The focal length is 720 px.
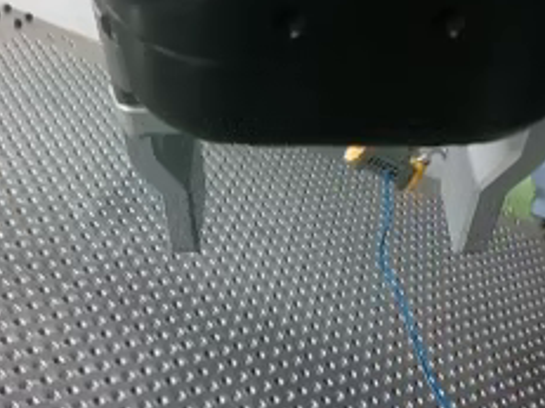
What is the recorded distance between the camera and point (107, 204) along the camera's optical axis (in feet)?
2.257

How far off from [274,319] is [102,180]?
228mm

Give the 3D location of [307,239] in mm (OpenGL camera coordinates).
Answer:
(37, -37, -751)

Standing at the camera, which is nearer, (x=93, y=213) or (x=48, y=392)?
(x=48, y=392)

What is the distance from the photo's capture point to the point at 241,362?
0.578m

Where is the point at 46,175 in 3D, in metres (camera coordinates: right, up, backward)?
(-0.218, 0.027, -0.690)

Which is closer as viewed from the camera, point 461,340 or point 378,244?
point 461,340

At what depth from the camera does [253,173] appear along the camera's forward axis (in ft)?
2.703

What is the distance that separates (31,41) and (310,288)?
49.2 cm

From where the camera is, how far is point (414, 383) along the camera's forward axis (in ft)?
2.056

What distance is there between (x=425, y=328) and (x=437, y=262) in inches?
4.89

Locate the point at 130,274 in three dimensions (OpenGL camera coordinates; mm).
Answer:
(-122, -61, -618)

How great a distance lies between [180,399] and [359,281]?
0.835 ft

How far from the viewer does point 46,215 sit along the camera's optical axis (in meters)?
0.643

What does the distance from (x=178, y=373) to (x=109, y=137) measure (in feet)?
1.070

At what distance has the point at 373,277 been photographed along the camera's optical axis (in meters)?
0.734

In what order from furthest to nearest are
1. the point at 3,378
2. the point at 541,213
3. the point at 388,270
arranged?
the point at 541,213 > the point at 388,270 > the point at 3,378

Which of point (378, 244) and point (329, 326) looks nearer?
point (329, 326)

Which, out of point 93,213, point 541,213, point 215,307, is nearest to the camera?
point 215,307

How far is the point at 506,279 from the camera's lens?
2.683 ft

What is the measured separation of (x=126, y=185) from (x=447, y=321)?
34.9 centimetres

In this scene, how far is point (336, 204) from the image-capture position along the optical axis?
2.721 ft

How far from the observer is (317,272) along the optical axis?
0.710 metres
